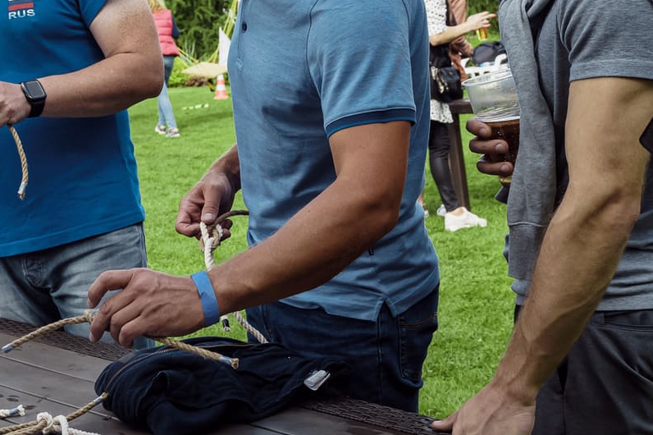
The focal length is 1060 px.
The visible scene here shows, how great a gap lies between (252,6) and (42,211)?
2.98ft

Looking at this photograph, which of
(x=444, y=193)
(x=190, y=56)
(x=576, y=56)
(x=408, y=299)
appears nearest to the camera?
(x=576, y=56)

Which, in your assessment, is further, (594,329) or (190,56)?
(190,56)

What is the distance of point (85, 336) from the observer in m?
2.68

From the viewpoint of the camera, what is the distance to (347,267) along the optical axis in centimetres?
207

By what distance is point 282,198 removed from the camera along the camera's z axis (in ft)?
7.02

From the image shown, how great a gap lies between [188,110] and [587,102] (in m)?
15.2

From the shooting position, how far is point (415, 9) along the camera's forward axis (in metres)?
2.12

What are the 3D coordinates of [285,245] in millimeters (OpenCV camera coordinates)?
(-74, 49, 1872)

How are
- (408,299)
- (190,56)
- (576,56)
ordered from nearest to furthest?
(576,56)
(408,299)
(190,56)

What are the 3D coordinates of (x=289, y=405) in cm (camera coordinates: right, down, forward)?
(-7, 34, 195)

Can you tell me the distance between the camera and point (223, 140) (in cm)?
1256

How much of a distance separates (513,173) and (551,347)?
0.48 m

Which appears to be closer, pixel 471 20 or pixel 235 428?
pixel 235 428

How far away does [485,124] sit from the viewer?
2231 millimetres

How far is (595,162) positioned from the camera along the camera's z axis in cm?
173

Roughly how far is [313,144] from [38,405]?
2.41ft

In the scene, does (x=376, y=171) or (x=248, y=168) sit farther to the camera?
(x=248, y=168)

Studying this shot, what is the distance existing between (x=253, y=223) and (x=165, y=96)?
1225 centimetres

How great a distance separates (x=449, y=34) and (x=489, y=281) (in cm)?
214

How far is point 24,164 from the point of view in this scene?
2.54 metres

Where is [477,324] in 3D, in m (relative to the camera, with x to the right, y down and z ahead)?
(0.74, 0.53, 5.59)

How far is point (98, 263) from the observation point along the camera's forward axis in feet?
9.08
